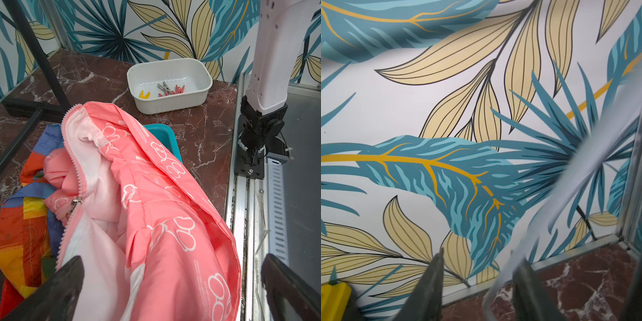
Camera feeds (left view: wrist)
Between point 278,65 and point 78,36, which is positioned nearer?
point 278,65

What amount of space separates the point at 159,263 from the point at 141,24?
723 mm

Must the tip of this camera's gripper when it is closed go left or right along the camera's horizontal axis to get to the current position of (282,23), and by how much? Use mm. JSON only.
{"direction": "right", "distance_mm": 148}

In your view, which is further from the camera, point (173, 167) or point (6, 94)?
point (6, 94)

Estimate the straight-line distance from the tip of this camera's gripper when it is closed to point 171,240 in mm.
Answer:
64

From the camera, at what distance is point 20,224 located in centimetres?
26.2

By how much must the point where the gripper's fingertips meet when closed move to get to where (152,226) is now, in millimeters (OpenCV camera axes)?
(-14, 12, 88)

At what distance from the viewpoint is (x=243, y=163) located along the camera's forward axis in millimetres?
443

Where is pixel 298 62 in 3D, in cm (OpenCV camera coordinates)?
(46.1, -30.7, 56.6)

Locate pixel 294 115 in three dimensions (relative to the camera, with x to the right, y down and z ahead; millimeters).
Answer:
(422, -133, 534)

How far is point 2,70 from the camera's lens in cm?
61.4

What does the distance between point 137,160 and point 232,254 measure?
170 millimetres

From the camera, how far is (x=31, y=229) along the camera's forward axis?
264 mm

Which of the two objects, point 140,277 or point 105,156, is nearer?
point 140,277

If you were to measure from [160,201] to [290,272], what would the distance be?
0.143 meters

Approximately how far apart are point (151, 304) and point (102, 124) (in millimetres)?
244

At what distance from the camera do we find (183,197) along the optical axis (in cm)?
25.2

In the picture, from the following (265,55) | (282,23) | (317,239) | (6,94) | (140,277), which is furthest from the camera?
(6,94)

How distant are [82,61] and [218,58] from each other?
0.509 m

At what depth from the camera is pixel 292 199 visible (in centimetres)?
40.0

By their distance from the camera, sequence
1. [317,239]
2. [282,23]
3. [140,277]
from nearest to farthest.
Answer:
1. [140,277]
2. [282,23]
3. [317,239]

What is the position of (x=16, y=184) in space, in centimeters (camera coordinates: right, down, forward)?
(-33.2, 5.3, 44.2)

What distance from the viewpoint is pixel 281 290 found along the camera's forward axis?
75 millimetres

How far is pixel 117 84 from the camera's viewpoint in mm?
628

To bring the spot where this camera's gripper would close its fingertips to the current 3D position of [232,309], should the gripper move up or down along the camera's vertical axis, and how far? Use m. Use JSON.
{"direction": "down", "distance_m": 0.111}

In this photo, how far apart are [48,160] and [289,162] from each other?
530mm

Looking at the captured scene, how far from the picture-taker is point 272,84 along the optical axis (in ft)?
0.944
